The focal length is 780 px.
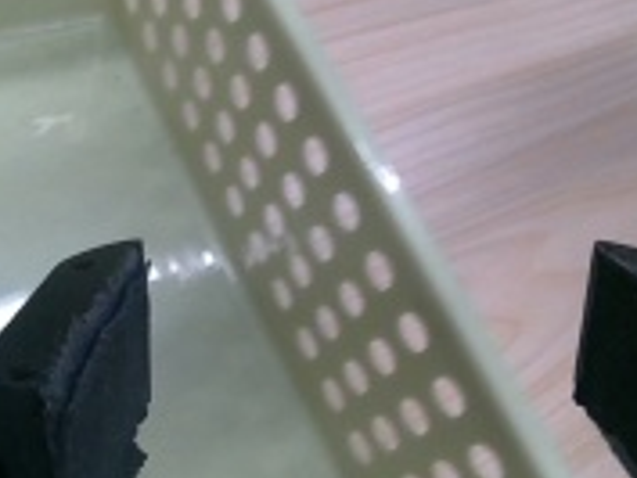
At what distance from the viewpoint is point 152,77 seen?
0.244 m

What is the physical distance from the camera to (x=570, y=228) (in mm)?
281

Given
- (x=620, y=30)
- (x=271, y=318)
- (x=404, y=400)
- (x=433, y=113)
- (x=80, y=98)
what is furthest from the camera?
(x=620, y=30)

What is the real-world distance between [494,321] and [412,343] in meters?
0.096

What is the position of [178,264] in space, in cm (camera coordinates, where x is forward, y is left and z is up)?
(23.0, 4.2, -0.8)

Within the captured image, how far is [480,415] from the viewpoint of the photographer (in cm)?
15.4

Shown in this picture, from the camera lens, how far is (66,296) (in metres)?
0.083

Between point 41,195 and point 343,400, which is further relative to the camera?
point 41,195

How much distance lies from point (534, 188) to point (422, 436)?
138 mm

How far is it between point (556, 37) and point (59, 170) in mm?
206

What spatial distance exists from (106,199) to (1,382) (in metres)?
0.171

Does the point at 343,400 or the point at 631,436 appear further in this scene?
the point at 343,400

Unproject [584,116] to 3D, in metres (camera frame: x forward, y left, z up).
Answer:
(0.307, -0.104, 0.048)

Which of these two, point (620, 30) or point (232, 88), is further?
point (620, 30)

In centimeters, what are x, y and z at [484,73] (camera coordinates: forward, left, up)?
(30.2, -6.3, 6.3)

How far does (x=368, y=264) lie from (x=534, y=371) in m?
0.104

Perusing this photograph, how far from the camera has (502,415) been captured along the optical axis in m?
0.149

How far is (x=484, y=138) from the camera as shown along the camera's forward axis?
0.944ft

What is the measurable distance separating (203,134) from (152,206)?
2.9cm

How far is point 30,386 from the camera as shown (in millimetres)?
67

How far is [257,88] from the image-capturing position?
0.628 feet

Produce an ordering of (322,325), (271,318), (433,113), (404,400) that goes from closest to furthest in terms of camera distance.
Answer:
(404,400) < (322,325) < (271,318) < (433,113)

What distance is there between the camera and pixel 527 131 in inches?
11.63
